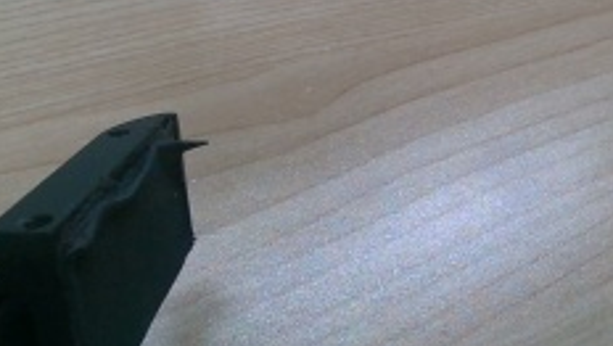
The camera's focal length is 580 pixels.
[INFO] more distant: pixel (35, 178) or pixel (56, 265): pixel (35, 178)
[INFO] more distant: pixel (99, 339) or pixel (83, 46): pixel (83, 46)
[INFO] more distant: pixel (151, 96) or pixel (146, 225): pixel (151, 96)
[INFO] distance from camera to pixel (233, 146): 14.5 centimetres
[INFO] distance between pixel (83, 46) and pixel (151, 96): 2.5 centimetres
